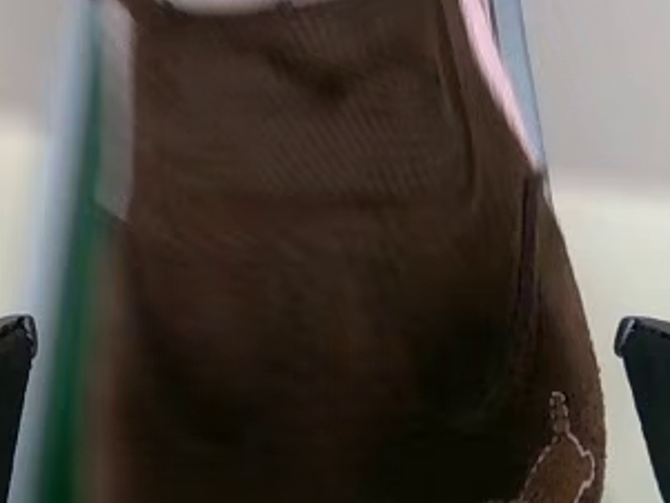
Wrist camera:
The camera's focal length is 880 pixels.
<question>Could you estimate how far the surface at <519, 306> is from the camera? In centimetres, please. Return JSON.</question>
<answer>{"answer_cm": 12.5}</answer>
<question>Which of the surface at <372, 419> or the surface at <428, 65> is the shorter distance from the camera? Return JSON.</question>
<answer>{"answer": "surface at <372, 419>"}</answer>
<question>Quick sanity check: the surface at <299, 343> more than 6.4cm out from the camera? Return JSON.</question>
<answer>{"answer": true}</answer>
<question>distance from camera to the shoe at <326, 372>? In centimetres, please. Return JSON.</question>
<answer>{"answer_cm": 12.4}</answer>
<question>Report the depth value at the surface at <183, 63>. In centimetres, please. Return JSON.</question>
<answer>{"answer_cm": 15.2}</answer>
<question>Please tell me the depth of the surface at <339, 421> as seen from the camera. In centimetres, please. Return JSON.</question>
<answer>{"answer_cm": 11.9}</answer>
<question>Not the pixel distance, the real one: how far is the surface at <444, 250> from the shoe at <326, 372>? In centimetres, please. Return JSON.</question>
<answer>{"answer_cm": 2.6}</answer>
